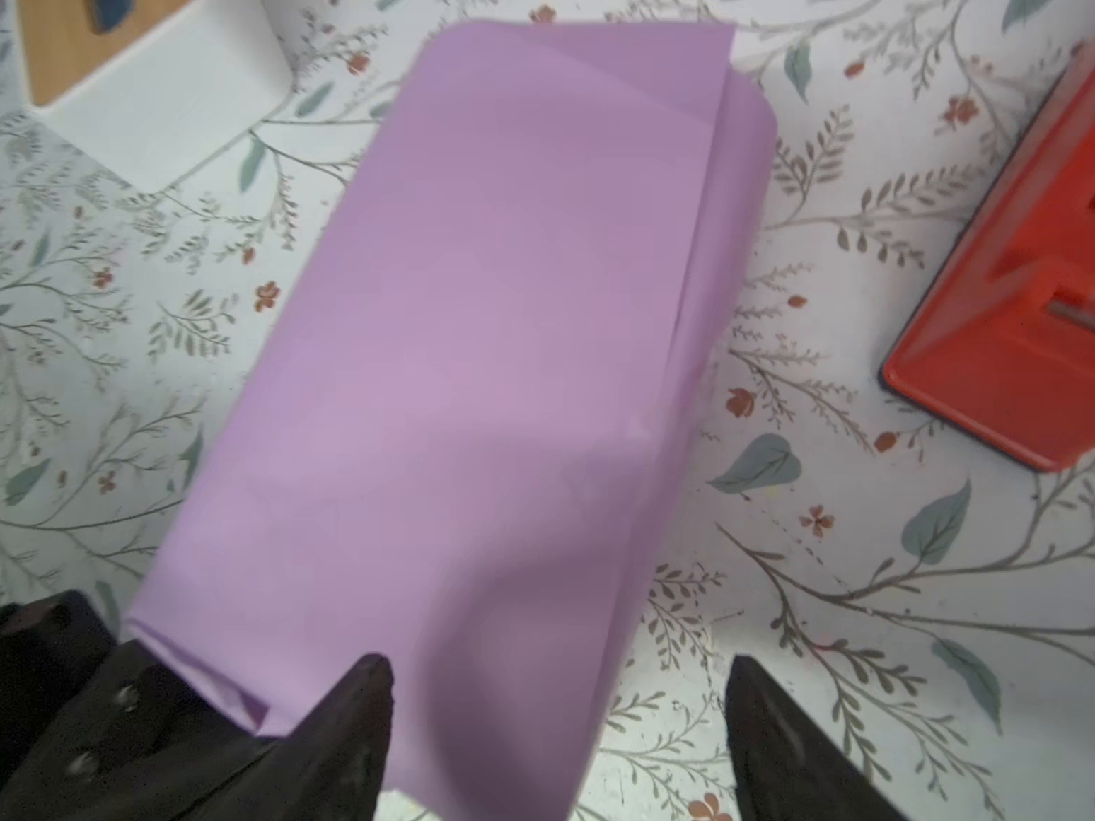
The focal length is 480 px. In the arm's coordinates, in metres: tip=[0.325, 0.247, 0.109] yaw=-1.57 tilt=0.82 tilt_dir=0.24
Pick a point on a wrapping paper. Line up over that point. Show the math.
Wrapping paper: pixel (433, 499)
Where the gripper would land: (584, 666)
Error right in the picture ≈ -0.036 m
Error up in the picture ≈ 0.037 m
Picture right, in the arm's axes = (cos(yaw), sin(yaw)) = (cos(-1.57), sin(-1.57)) = (0.001, -1.000)
Picture up, in the arm's axes = (-sin(yaw), cos(yaw)) = (1.000, 0.001)
Move = error right × picture right + error up × picture up = -0.036 × (0.001, -1.000) + 0.037 × (1.000, 0.001) = (0.037, 0.036) m
Target = tip + move = (0.325, 0.247) + (0.037, 0.036) = (0.362, 0.283) m
Length of the move = √(0.037² + 0.036²) = 0.052 m
Lined up before the move (within 0.02 m)? 0.052 ≥ 0.02, so no
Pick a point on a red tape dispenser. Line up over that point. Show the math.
Red tape dispenser: pixel (1074, 328)
Where the gripper would land: (584, 666)
Error right in the picture ≈ 0.124 m
Error up in the picture ≈ 0.076 m
Picture right, in the arm's axes = (cos(yaw), sin(yaw)) = (cos(-1.57), sin(-1.57)) = (0.001, -1.000)
Picture up, in the arm's axes = (-sin(yaw), cos(yaw)) = (1.000, 0.001)
Move = error right × picture right + error up × picture up = 0.124 × (0.001, -1.000) + 0.076 × (1.000, 0.001) = (0.076, -0.124) m
Target = tip + move = (0.325, 0.247) + (0.076, -0.124) = (0.401, 0.123) m
Length of the move = √(0.076² + (-0.124)²) = 0.145 m
Lined up before the move (within 0.02 m)? 0.145 ≥ 0.02, so no
